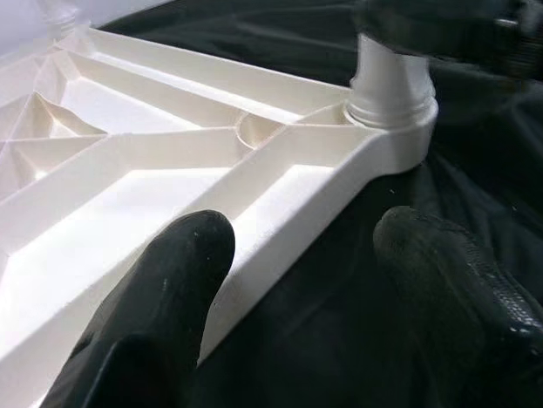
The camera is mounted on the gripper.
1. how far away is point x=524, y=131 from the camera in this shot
21.1 cm
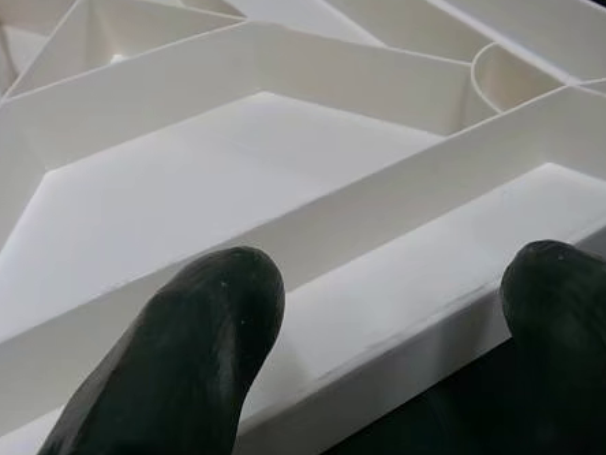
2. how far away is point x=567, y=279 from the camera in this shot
7.8 cm
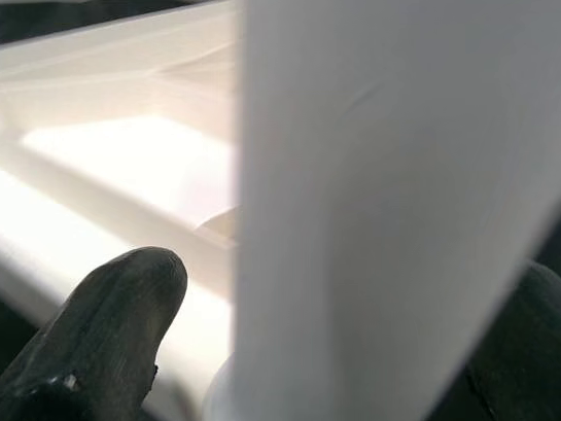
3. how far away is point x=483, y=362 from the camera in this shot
7.7 cm
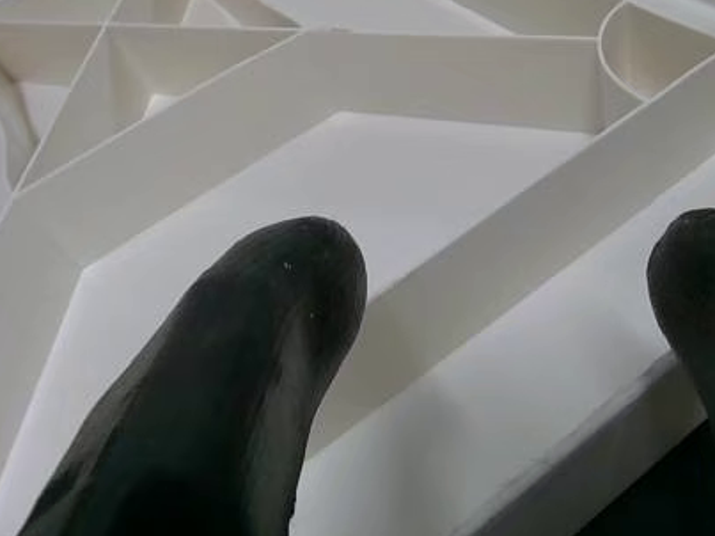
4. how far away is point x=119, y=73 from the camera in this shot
25.5 cm
